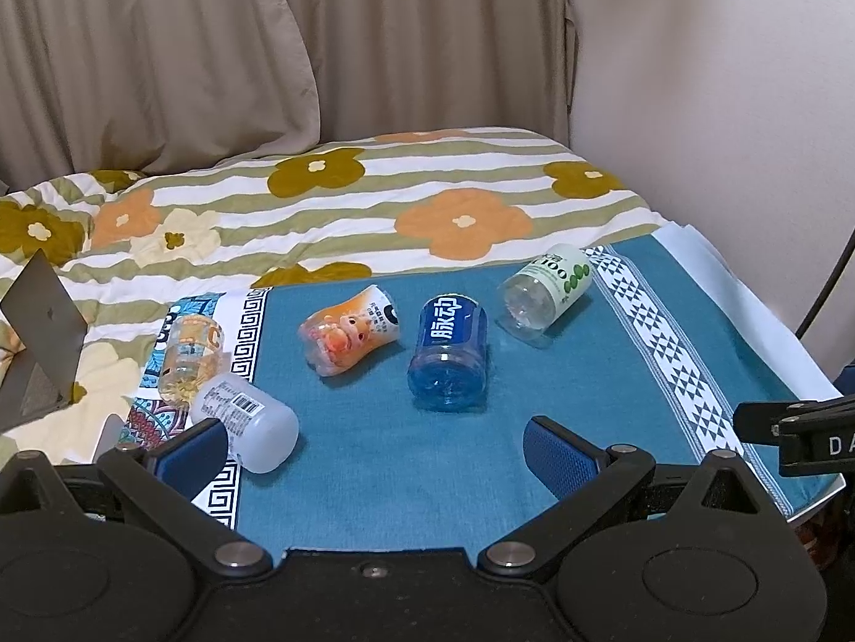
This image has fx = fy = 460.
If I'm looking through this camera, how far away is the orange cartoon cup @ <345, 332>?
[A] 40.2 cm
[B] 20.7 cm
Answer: [A] 40.2 cm
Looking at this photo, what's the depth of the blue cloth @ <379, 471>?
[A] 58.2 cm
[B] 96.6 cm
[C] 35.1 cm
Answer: [C] 35.1 cm
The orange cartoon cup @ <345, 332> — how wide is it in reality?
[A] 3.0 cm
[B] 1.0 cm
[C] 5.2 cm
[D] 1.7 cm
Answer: [C] 5.2 cm
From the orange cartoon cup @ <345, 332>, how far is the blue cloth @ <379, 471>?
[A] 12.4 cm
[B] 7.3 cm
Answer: [A] 12.4 cm
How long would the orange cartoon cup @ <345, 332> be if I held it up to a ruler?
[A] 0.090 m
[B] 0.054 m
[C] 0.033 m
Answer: [A] 0.090 m
